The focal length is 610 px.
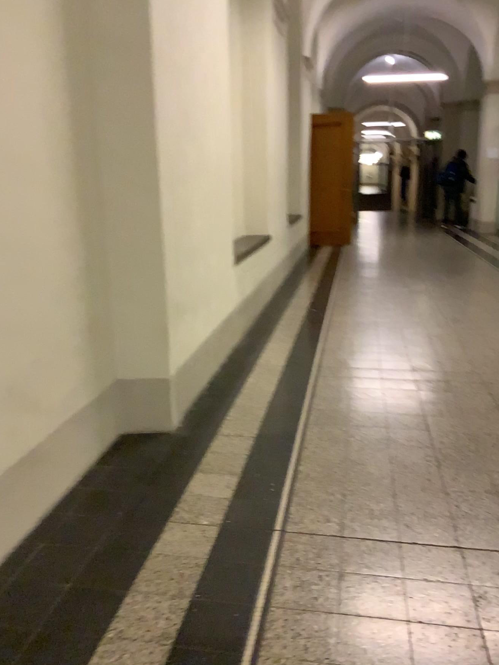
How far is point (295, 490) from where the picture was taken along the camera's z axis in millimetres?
2528

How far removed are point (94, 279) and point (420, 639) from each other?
6.42 ft

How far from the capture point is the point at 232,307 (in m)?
4.45

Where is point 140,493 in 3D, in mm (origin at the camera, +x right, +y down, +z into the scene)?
(-451, 668, 2512)

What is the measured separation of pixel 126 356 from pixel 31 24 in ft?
4.89

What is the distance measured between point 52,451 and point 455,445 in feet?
6.14

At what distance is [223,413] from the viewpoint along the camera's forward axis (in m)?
3.38

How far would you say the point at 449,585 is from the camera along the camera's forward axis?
1933 millimetres

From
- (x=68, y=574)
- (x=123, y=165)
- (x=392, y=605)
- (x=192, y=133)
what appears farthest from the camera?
(x=192, y=133)

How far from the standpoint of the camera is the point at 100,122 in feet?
9.12

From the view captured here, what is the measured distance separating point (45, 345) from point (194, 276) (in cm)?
133

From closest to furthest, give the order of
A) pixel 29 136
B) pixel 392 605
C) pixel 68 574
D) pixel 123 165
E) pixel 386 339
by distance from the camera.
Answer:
1. pixel 392 605
2. pixel 68 574
3. pixel 29 136
4. pixel 123 165
5. pixel 386 339

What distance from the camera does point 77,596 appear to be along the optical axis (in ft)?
6.20

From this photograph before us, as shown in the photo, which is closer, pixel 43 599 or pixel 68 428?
pixel 43 599

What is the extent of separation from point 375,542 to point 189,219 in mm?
2009

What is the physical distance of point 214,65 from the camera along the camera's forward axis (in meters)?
3.55

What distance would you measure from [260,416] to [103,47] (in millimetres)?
1996

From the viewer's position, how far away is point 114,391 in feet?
9.85

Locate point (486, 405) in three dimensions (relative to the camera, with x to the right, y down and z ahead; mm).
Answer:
(1375, 422, 3537)

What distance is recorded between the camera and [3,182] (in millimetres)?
2001

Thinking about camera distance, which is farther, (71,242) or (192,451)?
(192,451)

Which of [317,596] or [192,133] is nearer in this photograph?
[317,596]

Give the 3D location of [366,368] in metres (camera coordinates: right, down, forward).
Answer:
(0.79, 0.24, 4.11)
